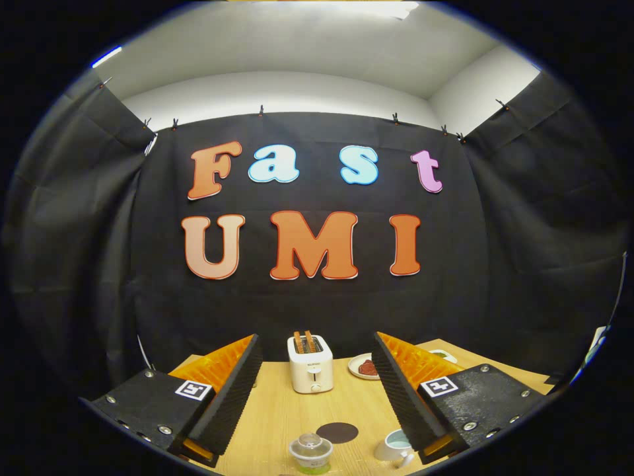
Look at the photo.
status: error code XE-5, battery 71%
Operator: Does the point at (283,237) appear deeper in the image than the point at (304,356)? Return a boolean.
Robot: true
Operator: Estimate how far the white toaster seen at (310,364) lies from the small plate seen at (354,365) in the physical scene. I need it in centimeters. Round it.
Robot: ~25 centimeters
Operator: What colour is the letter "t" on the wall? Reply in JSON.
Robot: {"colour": "pink"}
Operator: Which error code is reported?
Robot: XE-5
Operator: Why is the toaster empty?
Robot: It isn't; bread is sticking out of it.
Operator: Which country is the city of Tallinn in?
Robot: Tallinn is in Estonia.
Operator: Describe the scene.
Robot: A wide fisheye view shows a light wooden table with kitchen items on it, seen between two dark gripper fingers with orange parts. Dark curtains hang behind and to the sides, and large colourful letters are fixed to the back one.
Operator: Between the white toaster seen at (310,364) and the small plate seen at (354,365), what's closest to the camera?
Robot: the white toaster
